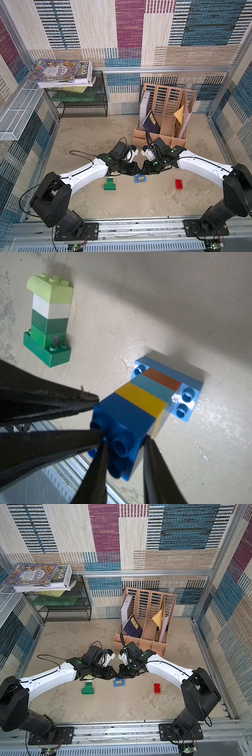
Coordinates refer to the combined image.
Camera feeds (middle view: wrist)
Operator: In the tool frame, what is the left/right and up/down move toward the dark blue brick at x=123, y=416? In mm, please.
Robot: 2 to the left, then 20 up
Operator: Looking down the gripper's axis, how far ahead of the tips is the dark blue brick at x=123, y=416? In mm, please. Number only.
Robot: 6
